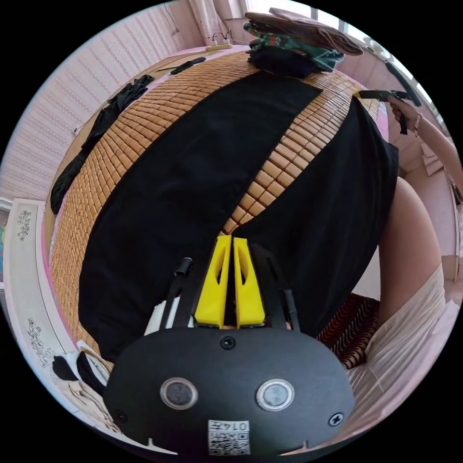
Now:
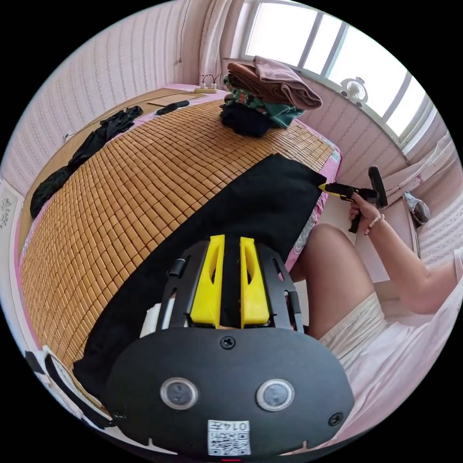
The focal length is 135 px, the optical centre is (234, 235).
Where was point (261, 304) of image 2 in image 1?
moved
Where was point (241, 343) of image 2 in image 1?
on the gripper
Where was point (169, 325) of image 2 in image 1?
on the gripper
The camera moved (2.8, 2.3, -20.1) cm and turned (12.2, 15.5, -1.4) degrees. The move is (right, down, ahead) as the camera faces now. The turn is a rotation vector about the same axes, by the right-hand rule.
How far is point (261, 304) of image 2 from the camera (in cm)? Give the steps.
Match in image 1: it moved, so can't triangulate
Depth ≈ 6.7 cm
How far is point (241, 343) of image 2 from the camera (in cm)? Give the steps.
Match in image 1: it moves with the camera, so can't triangulate
Depth ≈ 4.5 cm
